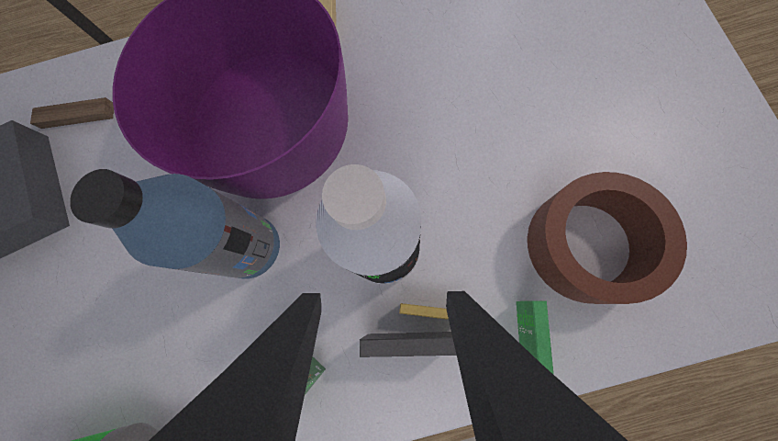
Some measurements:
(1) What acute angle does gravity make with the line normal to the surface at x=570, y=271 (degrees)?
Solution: 0
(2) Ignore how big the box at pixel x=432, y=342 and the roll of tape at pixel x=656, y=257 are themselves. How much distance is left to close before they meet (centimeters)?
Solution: 9.7
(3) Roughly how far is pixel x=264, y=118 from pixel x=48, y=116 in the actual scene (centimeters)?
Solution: 24.9
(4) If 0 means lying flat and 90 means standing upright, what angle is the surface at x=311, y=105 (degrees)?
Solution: 0
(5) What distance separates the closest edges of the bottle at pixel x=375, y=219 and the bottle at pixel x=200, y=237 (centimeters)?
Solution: 7.2
